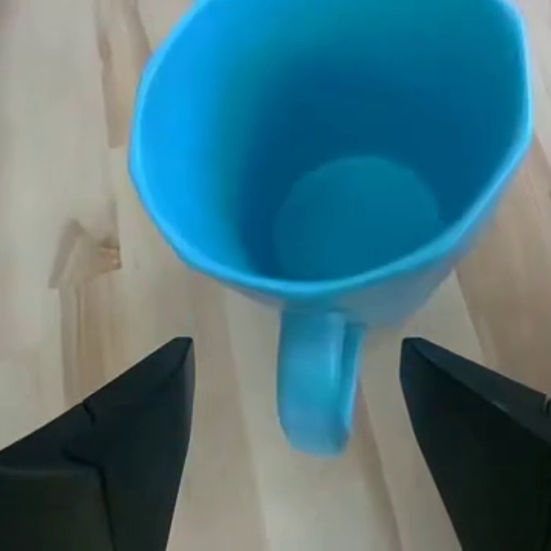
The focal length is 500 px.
Are my finger tips less than 12 cm off from the blue mug near <335, 146>? Yes or no?
yes
